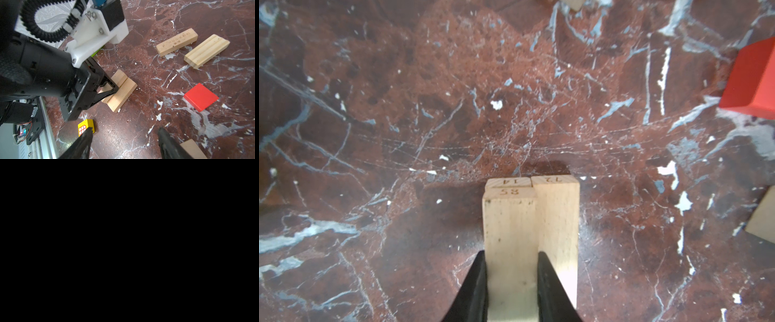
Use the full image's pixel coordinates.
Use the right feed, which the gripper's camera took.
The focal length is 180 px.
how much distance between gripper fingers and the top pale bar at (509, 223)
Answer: 1.1 in
